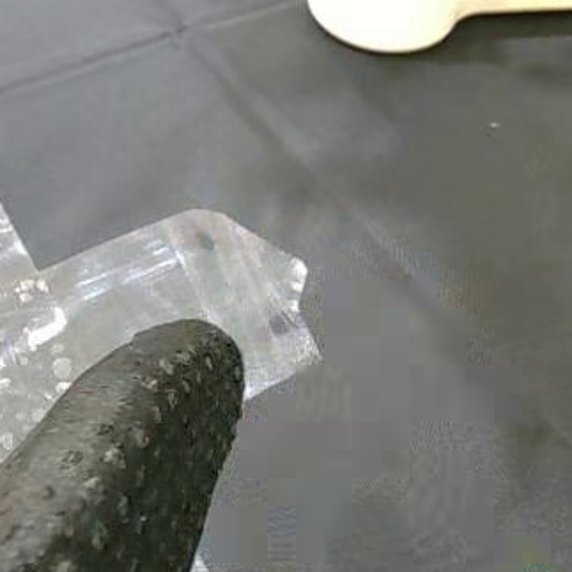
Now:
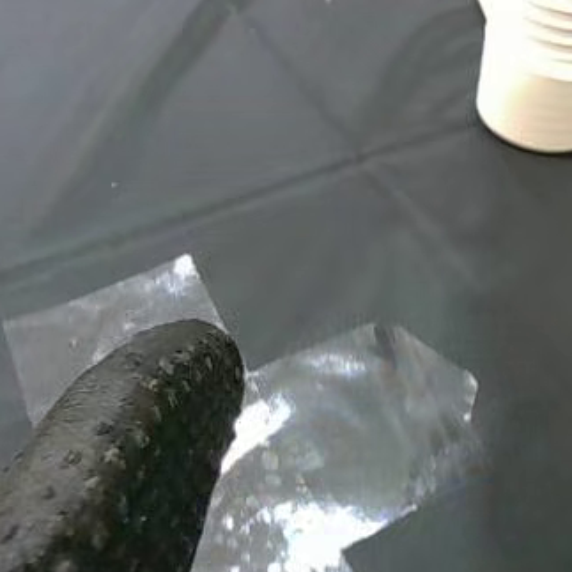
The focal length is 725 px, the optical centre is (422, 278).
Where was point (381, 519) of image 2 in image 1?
hidden
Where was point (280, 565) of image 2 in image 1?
hidden
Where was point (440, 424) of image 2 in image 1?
[263, 313]
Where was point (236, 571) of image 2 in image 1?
hidden
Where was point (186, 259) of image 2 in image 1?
out of view
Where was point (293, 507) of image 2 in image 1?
hidden
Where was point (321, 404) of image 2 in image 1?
[126, 299]
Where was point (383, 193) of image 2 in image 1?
[205, 71]
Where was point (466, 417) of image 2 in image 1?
[293, 305]
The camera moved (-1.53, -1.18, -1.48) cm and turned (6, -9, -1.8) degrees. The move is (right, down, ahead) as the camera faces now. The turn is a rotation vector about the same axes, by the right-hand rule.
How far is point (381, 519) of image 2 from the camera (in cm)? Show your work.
Same point in image 1: hidden, so can't triangulate
Depth by eye ≈ 16.5 cm
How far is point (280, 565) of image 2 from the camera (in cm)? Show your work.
Same point in image 1: hidden, so can't triangulate
Depth by eye ≈ 15.6 cm
